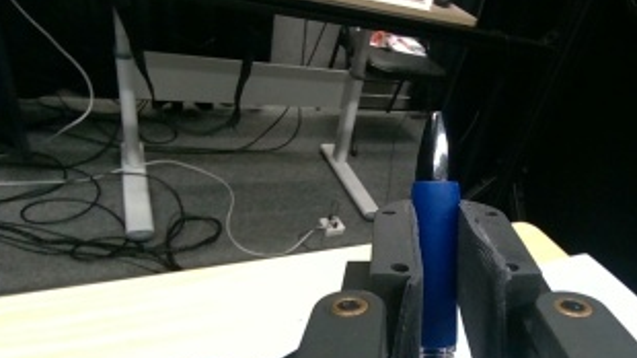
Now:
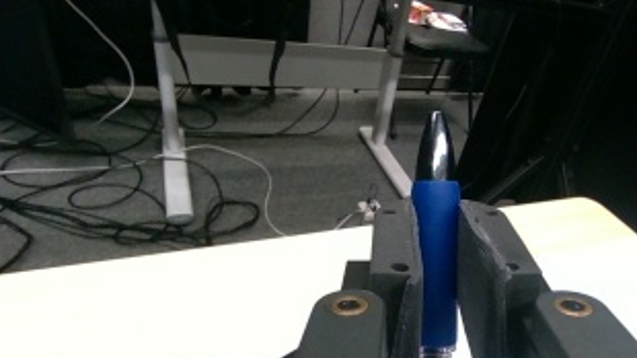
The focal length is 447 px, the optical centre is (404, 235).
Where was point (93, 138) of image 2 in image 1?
[47, 151]
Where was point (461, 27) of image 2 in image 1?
[420, 52]
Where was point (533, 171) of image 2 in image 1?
[486, 191]
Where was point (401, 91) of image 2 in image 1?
[362, 110]
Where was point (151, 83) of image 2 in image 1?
[108, 96]
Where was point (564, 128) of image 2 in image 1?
[514, 151]
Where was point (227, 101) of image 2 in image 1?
[188, 116]
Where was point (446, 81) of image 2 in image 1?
[406, 101]
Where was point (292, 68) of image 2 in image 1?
[256, 87]
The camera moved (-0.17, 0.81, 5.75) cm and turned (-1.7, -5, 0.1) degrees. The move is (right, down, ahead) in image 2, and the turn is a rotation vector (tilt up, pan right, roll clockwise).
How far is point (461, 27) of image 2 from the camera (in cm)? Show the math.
In image 1: (420, 52)
Lens distortion: small
Without the rotation = (420, 52) rotated by (1.7, 5, -0.1) degrees = (459, 35)
Disparity in y = 35 − 27 = 8 px, too small to triangulate
Depth by eye ≈ 190.7 cm
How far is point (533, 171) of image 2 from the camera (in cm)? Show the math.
In image 1: (486, 191)
Lens distortion: small
Without the rotation = (486, 191) rotated by (1.7, 5, -0.1) degrees = (527, 176)
Disparity in x = 527 − 533 = -6 px, too small to triangulate
Depth by eye ≈ 133.9 cm
